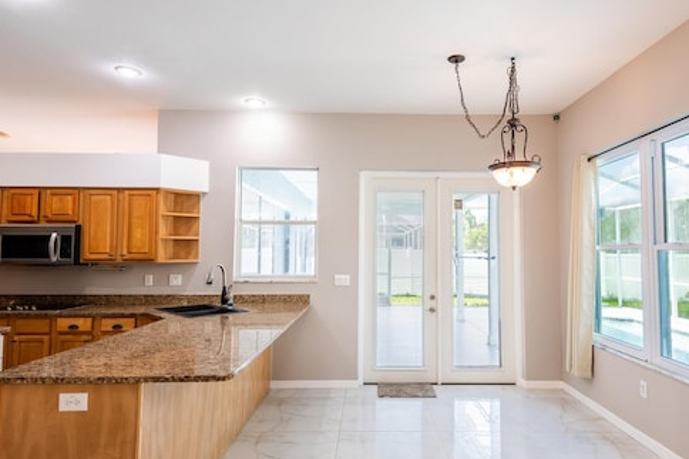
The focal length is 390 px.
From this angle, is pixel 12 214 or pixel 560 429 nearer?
pixel 560 429

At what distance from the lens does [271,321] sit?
2998 mm

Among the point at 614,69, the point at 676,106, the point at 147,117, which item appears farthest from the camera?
the point at 147,117

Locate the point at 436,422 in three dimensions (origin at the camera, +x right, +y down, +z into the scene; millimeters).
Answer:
(782, 1630, 3165)

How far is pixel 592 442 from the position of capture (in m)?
2.72

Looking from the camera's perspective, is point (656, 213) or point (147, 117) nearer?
point (656, 213)

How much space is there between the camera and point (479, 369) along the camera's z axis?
13.6 feet

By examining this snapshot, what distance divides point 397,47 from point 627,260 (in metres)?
2.52

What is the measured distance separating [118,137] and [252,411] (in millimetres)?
3926

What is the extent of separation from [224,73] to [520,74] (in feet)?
8.31

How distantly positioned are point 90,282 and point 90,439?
3.21 m

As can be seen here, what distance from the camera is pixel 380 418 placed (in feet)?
10.8

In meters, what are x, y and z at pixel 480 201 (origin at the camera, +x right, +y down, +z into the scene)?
(1.55, -0.31, 4.36)

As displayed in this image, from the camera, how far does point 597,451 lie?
2.59m

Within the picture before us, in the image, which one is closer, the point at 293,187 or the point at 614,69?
the point at 614,69

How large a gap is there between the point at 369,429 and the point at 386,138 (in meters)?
2.90

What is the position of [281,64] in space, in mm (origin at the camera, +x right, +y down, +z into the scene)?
(-496, -1327, 3368)

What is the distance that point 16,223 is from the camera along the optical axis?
13.8 feet

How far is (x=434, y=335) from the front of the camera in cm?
422

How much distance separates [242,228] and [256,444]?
7.40 ft

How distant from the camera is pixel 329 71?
11.3ft

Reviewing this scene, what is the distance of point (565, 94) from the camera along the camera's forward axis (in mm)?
3709

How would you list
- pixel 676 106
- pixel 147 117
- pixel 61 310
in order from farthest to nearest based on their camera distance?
pixel 147 117 → pixel 61 310 → pixel 676 106
